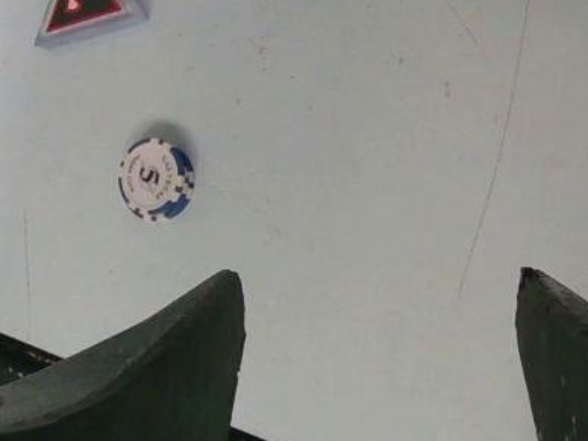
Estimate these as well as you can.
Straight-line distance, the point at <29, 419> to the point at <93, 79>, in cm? 33.7 cm
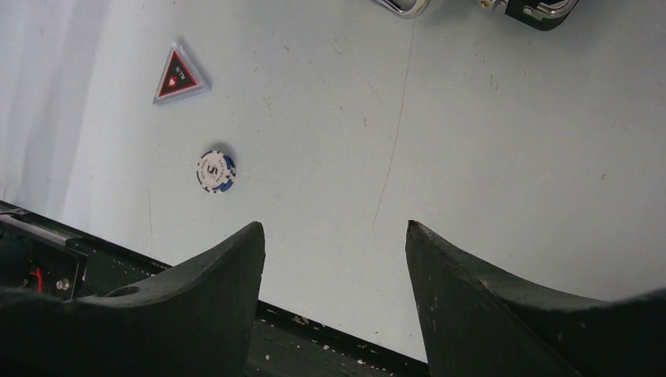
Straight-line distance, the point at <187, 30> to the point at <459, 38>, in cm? 28.6 cm
